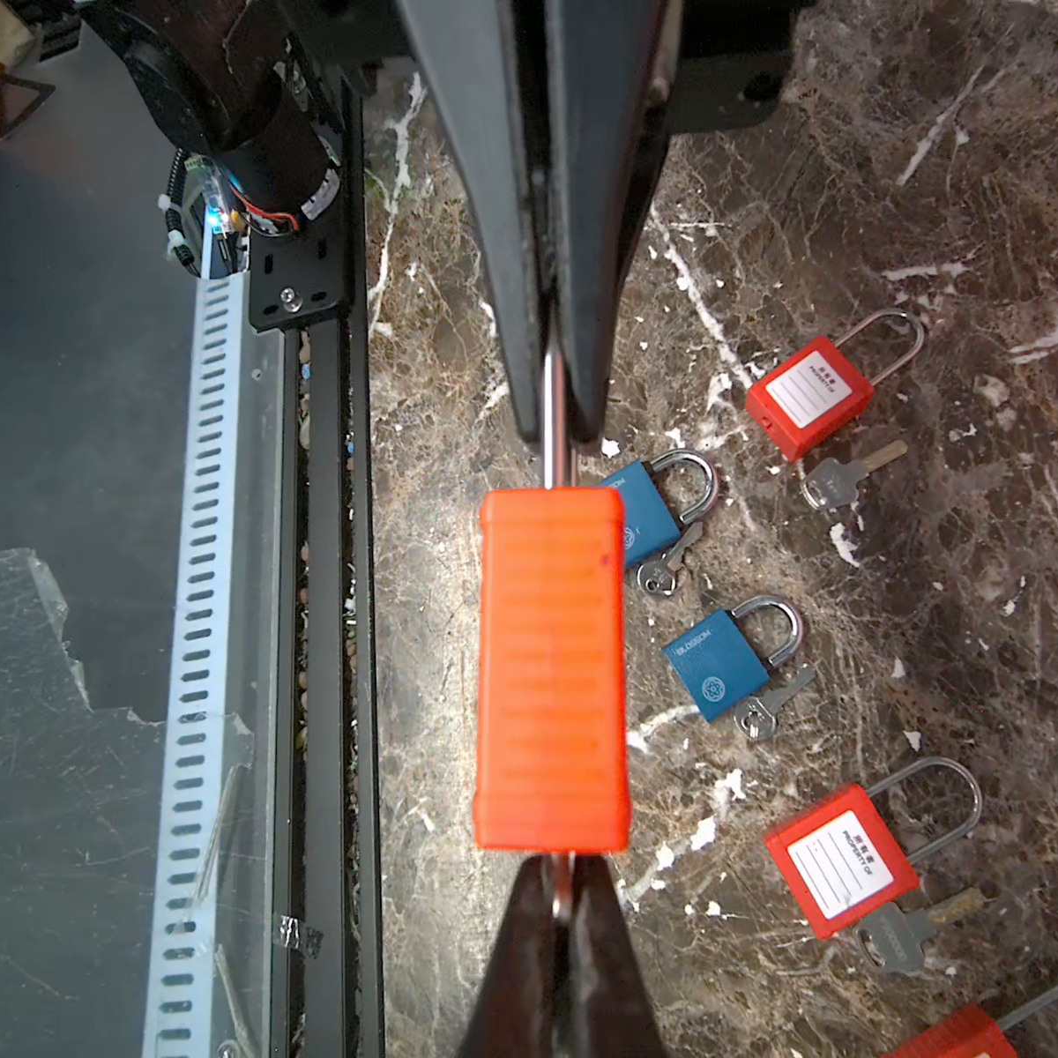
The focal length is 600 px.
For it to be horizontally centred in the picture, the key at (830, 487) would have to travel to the left.
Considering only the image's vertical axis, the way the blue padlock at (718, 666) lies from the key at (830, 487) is down.
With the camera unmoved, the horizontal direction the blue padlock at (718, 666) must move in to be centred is left.
